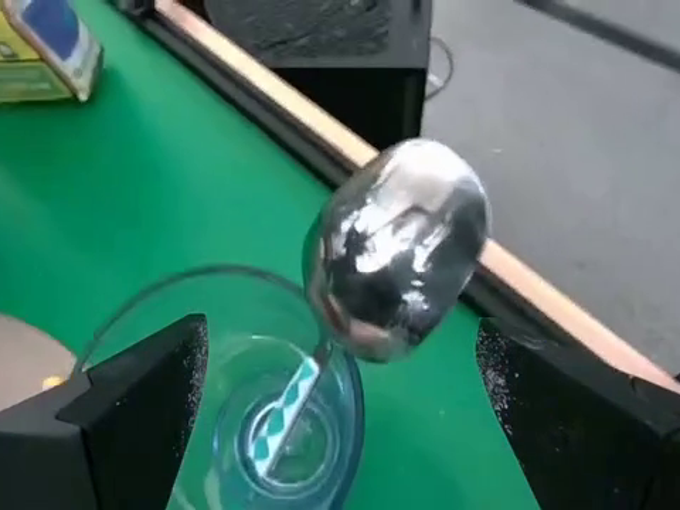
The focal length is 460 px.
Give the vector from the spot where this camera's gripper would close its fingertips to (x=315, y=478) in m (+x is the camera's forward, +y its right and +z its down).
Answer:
(0.129, -0.015, 0.098)

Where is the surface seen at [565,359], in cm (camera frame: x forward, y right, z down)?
(8.4, 4.0, 1.8)

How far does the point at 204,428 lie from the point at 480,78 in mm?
1455

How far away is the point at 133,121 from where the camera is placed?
370 mm

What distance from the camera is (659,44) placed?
145.9 cm

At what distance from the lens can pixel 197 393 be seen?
0.313 feet

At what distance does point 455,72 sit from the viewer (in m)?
1.477

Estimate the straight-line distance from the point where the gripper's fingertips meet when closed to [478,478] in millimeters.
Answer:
177

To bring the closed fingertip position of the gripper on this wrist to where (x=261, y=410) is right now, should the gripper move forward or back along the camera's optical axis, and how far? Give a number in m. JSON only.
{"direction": "forward", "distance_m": 0.146}

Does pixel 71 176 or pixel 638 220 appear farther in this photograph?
pixel 638 220

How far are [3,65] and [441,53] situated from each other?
55.72 inches

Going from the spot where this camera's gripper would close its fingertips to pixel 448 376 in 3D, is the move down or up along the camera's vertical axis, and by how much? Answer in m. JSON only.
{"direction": "down", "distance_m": 0.049}

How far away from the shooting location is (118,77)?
39.4 cm

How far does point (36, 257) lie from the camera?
1.047 feet

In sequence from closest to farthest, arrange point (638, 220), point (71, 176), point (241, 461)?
point (241, 461) < point (71, 176) < point (638, 220)

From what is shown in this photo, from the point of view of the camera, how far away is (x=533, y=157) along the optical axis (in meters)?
1.309

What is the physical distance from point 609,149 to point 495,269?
1.243m

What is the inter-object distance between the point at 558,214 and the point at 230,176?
43.12 inches

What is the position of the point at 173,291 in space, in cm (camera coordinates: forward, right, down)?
(29.4, -11.0, 2.4)

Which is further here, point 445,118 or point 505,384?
point 445,118

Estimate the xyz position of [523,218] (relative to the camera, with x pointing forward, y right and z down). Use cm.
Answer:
(122.7, 47.0, -9.3)

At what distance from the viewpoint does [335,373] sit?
26.4cm

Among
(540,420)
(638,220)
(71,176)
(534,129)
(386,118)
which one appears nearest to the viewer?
(540,420)

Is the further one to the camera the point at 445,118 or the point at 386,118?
the point at 445,118

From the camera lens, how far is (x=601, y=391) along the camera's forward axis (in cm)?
7.2

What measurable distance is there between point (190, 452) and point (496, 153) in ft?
4.126

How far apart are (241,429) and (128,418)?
0.203 metres
